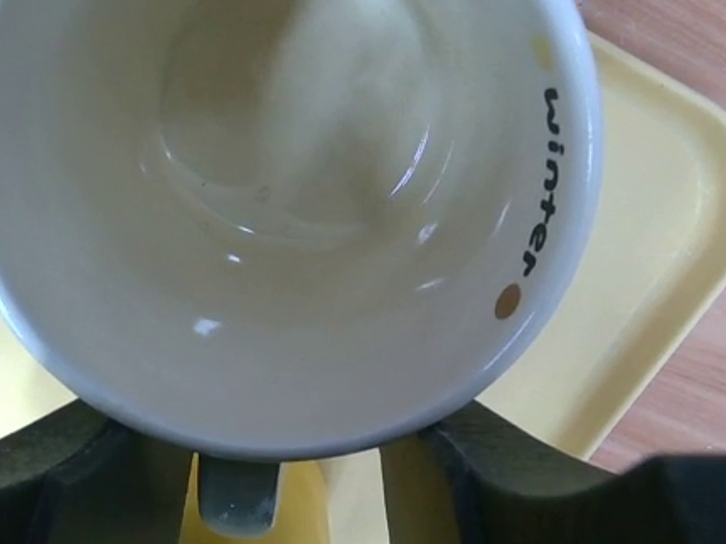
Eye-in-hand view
From the camera's point of view, which is nearer: pixel column 108, row 189 or pixel column 403, row 191?
pixel column 108, row 189
From this vantage point, how far off is pixel column 571, row 160 (inches)?
3.3 inches
Is pixel column 110, row 386 in excess of 7 inches from the lens? Answer yes or no.
no
Find the real distance, not the image one, between pixel column 108, row 189 and pixel column 403, row 191. Answer in inches.
2.9 inches
